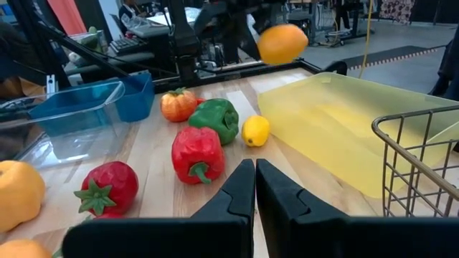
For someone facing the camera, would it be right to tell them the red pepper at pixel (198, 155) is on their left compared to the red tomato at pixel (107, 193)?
Yes
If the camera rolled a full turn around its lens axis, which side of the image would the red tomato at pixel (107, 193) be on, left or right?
Left
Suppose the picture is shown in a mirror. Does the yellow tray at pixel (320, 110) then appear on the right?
No
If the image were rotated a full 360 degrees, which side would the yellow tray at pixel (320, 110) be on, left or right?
Right
